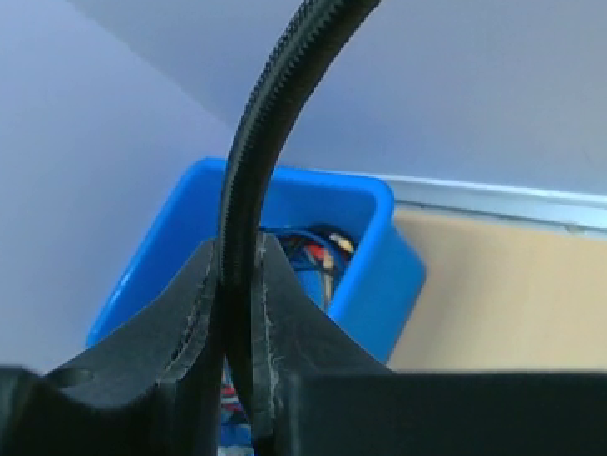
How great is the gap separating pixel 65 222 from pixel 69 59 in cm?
20.4

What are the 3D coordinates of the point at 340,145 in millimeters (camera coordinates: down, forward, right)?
(-103, 816, 45)

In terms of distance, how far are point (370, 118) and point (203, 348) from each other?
0.638m

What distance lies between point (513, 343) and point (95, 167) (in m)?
0.533

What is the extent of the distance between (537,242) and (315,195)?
0.236 metres

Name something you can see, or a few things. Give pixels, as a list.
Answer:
- black cable (303,45)

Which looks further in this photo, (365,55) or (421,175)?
(421,175)

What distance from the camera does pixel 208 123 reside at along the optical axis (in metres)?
0.912

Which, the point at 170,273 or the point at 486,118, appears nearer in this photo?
the point at 486,118

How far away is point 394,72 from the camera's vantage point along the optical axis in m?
0.589

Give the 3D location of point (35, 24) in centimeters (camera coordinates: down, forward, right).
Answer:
(-24.3, 75.0, -32.1)

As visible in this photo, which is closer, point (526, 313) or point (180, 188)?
point (526, 313)

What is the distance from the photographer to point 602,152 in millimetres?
545

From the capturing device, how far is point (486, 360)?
2.018 ft

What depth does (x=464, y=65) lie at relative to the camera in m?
0.524

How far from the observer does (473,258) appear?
67.9 centimetres

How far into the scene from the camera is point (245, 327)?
0.112 meters

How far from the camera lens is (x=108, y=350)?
0.085 meters
